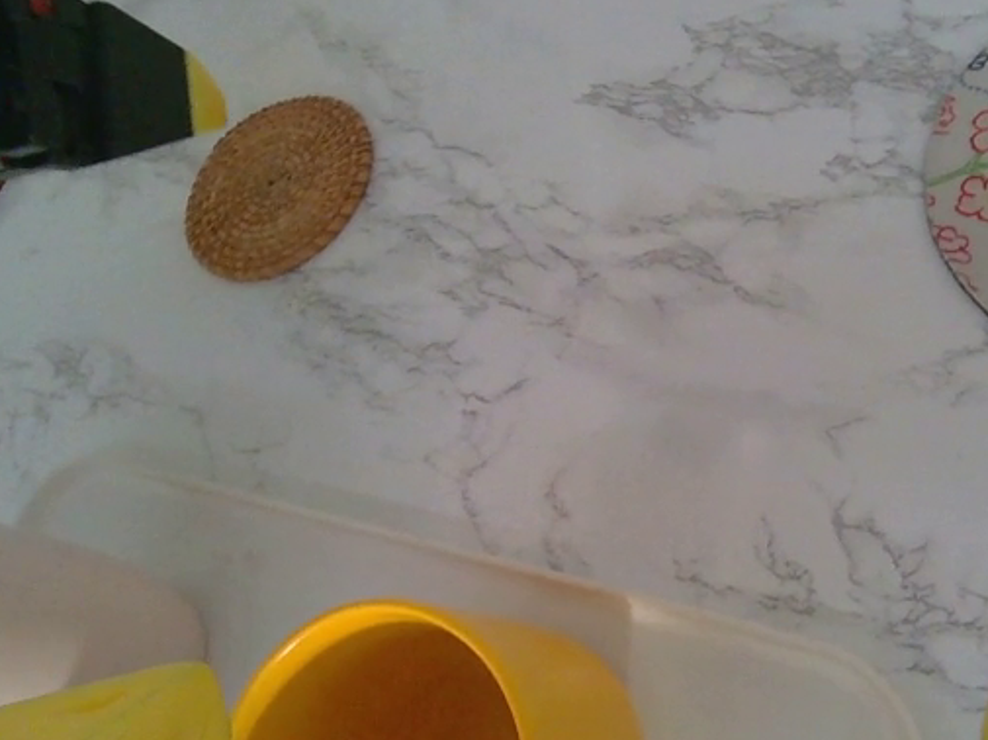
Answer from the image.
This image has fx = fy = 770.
Query: Poking the woven coaster at (280,183) so it moves toward the image's vertical centre line: left or right side?
Result: Left.
Query: Which thirds line could the woven coaster at (280,183) reach without crossing the centre of the frame: right or left?
Result: Left.
